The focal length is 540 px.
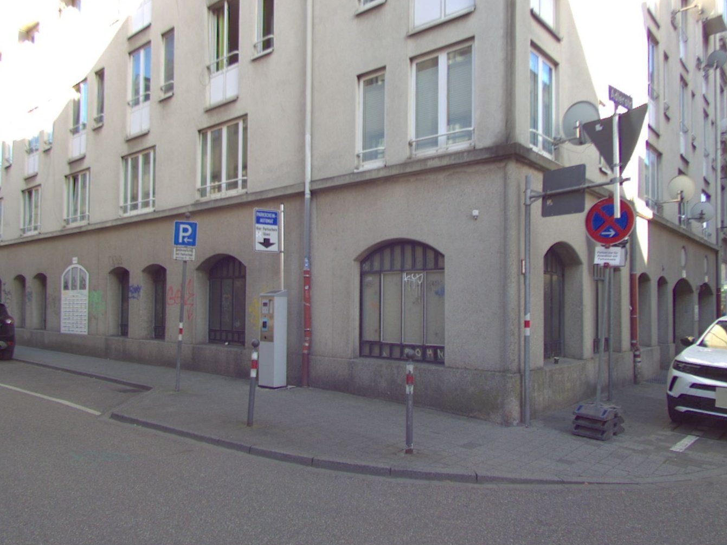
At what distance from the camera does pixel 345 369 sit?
29.1ft

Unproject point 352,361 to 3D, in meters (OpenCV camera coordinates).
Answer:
(-0.20, 1.42, 8.89)

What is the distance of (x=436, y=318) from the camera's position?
8262mm

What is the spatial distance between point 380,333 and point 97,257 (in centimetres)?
942

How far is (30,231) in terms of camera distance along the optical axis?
1751 centimetres

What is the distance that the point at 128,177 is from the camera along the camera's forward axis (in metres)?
13.7

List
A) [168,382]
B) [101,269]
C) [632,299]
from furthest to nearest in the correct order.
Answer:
[101,269], [632,299], [168,382]

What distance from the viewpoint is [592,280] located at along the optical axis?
31.7 ft

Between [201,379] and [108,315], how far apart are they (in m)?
4.97

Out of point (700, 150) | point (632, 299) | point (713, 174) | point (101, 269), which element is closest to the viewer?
point (632, 299)

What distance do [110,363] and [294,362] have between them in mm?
6412

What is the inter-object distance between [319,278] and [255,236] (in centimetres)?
185

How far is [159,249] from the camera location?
41.1 feet

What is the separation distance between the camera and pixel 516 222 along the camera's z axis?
7397 mm

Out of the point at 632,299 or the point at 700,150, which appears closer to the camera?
the point at 632,299

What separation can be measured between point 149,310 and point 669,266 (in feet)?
43.0

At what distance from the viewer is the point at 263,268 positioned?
10.1 metres

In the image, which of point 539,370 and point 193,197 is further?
point 193,197

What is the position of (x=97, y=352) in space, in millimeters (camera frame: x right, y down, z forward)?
(-7170, 2099, 14106)

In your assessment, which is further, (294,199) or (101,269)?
(101,269)

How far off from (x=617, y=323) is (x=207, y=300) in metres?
8.61

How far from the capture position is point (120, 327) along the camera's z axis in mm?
14310

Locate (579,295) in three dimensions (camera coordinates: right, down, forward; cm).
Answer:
(367, 38, 948)
